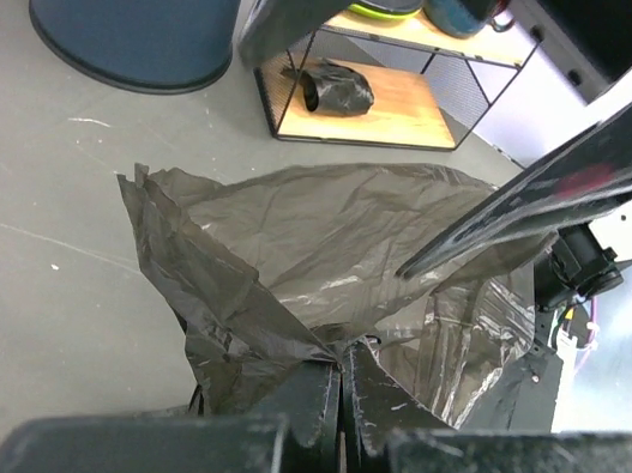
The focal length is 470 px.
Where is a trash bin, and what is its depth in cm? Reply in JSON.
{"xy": [143, 41], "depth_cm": 49.7}
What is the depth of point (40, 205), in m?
0.433
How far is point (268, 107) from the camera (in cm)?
59.8
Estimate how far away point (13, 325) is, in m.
0.378
